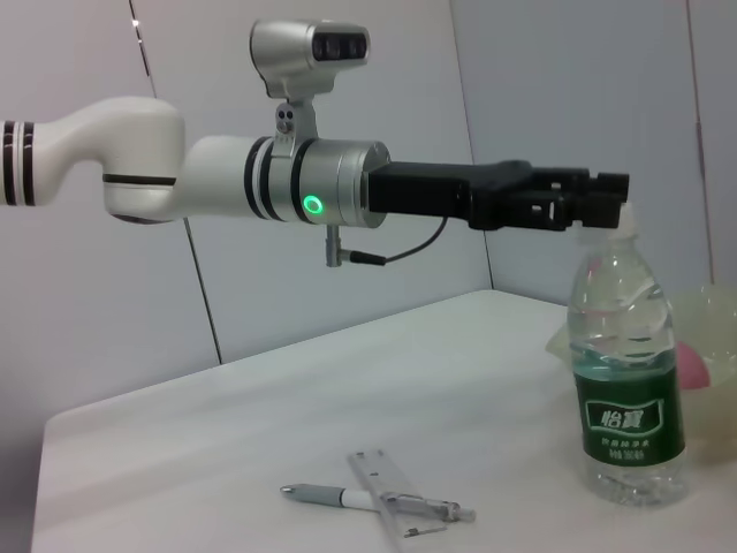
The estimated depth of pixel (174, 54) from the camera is 0.811 metres.
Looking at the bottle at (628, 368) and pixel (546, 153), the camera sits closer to the bottle at (628, 368).
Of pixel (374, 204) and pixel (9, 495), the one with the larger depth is pixel (9, 495).
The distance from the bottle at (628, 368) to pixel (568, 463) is 0.118 metres.
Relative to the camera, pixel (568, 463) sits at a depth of 0.492 metres.
